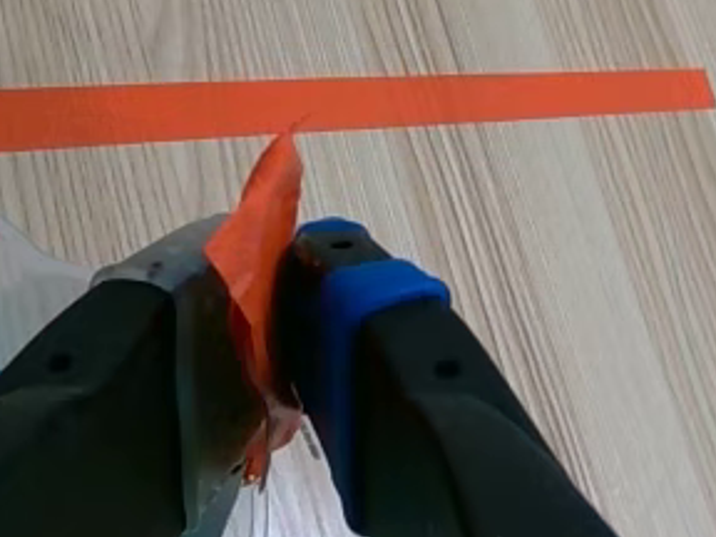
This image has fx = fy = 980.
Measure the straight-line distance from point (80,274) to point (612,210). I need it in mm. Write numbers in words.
Two hundred thirteen millimetres
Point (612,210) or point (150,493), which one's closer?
Point (150,493)
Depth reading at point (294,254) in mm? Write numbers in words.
One hundred nineteen millimetres
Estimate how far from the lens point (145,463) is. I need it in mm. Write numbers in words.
One hundred millimetres
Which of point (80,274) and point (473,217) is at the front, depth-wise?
Point (80,274)
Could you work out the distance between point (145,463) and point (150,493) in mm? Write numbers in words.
Five millimetres
